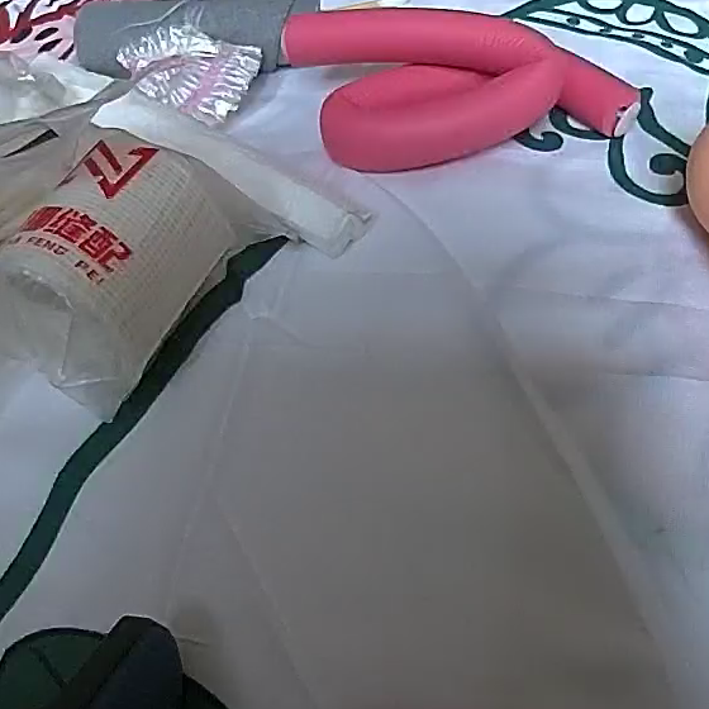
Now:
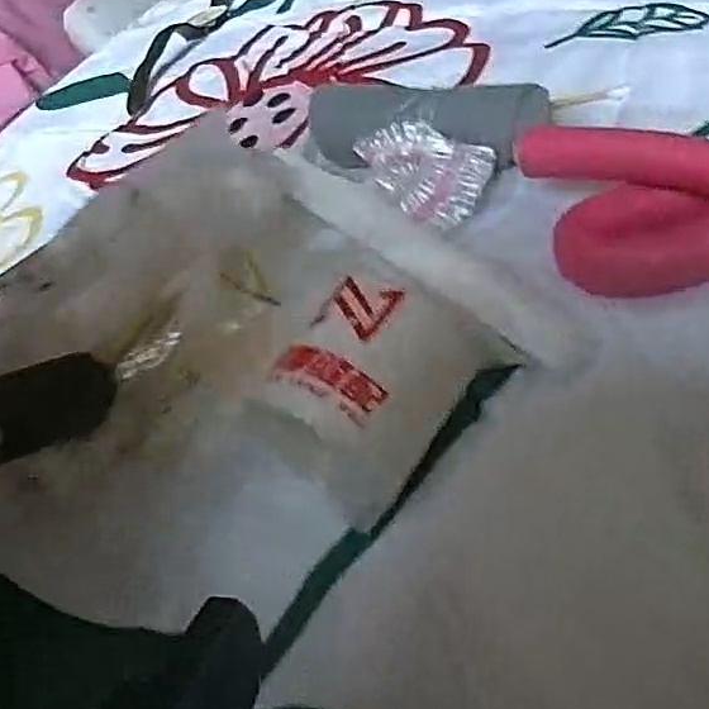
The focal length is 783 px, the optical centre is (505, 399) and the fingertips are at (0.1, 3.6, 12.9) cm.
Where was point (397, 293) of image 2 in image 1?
[148, 151]
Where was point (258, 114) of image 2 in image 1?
[25, 47]
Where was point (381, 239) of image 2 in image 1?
[139, 136]
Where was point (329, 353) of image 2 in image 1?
[71, 210]
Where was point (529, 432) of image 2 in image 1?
[296, 303]
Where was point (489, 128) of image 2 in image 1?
[257, 30]
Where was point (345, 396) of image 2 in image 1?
[84, 253]
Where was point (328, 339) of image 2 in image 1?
[71, 198]
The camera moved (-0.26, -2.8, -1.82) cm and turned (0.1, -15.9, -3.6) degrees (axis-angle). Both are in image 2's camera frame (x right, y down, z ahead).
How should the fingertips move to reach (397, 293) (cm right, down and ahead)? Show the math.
Match in image 1: (148, 151)
Lens distortion: too large to triangulate
Depth ≈ 16.7 cm
Right of the camera = (x - centre x) × depth / focal length = (397 - 505) × 16.7 / 783 = -2.3 cm
Down from the camera = (y - centre y) × depth / focal length = (293 - 399) × 16.7 / 783 = -2.3 cm
From the fingertips = (right, down, depth) - fingertips = (-2.3, -2.3, 16.7) - (0.1, 3.6, 12.9) = (-2.4, -5.9, 3.8) cm
Would the fingertips close on that exact spot? no
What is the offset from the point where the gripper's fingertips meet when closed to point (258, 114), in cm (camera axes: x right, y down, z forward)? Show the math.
Match in image 1: (25, 47)
Lens distortion: too large to triangulate
Depth ≈ 30.8 cm
Right of the camera ≈ -10.6 cm
Down from the camera ≈ -12.2 cm
From the fingertips = (right, down, depth) - fingertips = (-10.6, -12.2, 30.8) - (0.1, 3.6, 12.9) = (-10.7, -15.8, 17.9) cm
Would the fingertips close on that exact spot? no
